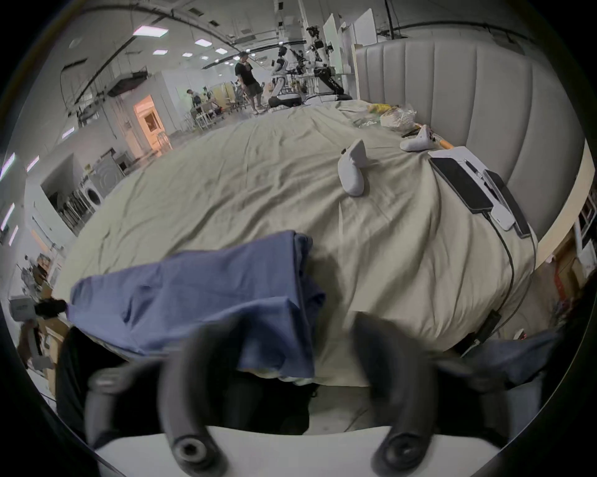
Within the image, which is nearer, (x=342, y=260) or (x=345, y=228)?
(x=342, y=260)

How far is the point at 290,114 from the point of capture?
0.696 metres

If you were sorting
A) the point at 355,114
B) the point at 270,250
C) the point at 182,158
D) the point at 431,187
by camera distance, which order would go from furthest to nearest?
the point at 182,158
the point at 355,114
the point at 431,187
the point at 270,250

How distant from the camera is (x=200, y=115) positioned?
4.023 metres

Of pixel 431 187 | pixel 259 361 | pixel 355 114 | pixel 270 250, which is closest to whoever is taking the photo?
pixel 259 361

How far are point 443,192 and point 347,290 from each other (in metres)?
0.247

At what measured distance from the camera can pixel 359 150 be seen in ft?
0.900

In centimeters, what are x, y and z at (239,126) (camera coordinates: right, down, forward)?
(-29.6, -56.2, 73.4)

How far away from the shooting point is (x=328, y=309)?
0.155m

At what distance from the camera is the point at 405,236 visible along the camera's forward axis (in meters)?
0.190

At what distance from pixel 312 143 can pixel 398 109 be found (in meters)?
0.310

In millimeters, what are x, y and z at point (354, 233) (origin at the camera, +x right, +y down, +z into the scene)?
(68, -6, 207)

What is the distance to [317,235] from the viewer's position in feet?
0.704

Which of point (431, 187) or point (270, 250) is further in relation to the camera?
point (431, 187)

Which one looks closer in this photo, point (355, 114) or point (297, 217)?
point (297, 217)

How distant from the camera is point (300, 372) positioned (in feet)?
0.437

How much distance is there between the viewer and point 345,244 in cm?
19.9

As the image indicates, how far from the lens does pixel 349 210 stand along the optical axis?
9.22 inches

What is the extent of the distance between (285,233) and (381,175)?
204mm

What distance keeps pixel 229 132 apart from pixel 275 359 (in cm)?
87.6

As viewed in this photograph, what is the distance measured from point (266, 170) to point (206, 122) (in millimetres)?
5705

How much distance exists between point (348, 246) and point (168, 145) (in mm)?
6486

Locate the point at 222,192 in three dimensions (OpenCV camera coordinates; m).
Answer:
(-0.151, -0.092, 0.322)
